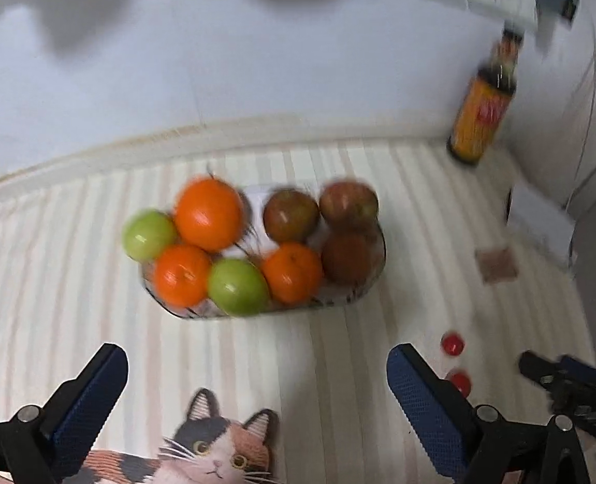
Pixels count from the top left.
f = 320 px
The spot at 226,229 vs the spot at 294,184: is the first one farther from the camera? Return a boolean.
False
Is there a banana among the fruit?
No, there isn't one
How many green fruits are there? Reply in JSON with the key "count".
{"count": 2}
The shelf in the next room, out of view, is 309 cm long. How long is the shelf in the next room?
309 cm
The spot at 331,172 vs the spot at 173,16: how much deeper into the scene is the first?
172mm.
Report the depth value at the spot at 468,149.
426mm.
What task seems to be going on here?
Picking up or sorting fruit
